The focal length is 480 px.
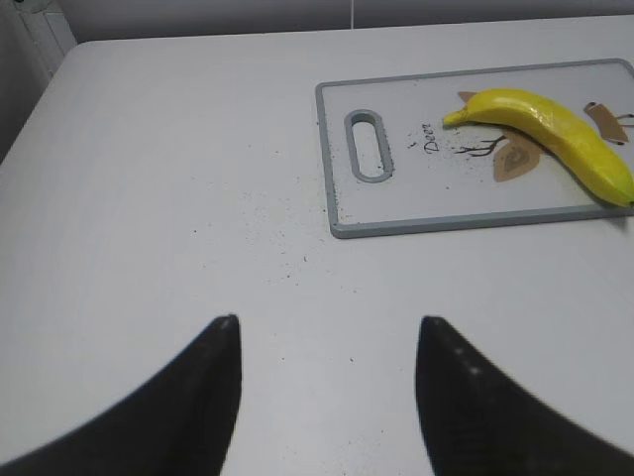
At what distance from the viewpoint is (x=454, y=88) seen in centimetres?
55.3

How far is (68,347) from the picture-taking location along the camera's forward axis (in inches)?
14.69

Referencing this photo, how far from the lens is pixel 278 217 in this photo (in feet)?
1.469

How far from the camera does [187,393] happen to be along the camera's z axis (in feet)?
0.272

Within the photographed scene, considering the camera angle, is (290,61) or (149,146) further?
(290,61)

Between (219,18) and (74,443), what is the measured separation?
2.267 ft

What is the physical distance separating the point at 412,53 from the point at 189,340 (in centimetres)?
44.0

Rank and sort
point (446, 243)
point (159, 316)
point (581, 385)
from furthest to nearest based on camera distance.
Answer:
point (446, 243)
point (159, 316)
point (581, 385)

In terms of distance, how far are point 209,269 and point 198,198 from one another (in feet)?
0.279

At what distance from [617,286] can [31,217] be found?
0.514m

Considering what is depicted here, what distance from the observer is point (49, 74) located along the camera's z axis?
68.8 centimetres

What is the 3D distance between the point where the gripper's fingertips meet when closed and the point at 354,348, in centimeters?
25.1

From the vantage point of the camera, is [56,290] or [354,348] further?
[56,290]

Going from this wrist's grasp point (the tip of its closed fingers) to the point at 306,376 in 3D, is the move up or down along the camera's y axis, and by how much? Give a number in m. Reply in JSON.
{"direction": "down", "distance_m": 0.078}

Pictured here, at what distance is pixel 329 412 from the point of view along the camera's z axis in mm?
334

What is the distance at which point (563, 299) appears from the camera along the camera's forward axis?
1.252 feet

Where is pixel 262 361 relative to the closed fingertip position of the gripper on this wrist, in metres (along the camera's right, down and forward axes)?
(-0.045, 0.070, 0.239)

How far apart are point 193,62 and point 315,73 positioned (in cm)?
15.8

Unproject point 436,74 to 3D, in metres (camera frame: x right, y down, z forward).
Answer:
(0.135, -0.173, 0.569)

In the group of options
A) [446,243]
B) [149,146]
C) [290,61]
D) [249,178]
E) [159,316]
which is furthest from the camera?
[290,61]

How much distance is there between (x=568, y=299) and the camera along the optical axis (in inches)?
15.01

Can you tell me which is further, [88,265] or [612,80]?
[612,80]

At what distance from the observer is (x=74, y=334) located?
1.248ft

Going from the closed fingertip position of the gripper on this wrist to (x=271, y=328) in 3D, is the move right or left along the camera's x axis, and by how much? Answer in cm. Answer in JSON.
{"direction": "left", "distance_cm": 4.0}

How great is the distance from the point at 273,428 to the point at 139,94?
0.425 meters

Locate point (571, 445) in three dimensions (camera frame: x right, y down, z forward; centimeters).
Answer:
(3.5, 3.1, 6.8)

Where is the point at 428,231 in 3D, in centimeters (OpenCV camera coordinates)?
(9.6, 0.8, 43.1)
